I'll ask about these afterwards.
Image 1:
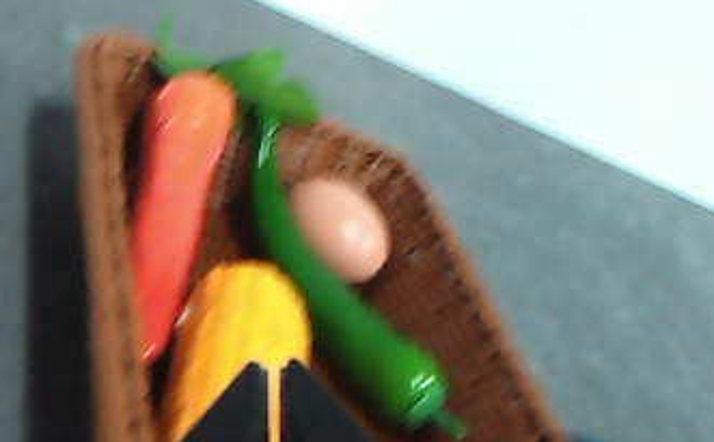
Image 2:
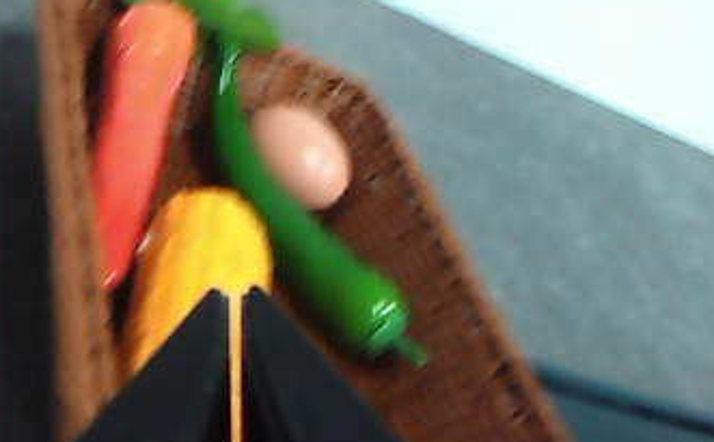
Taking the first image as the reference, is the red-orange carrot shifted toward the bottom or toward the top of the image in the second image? toward the top
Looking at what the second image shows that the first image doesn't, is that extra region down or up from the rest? down
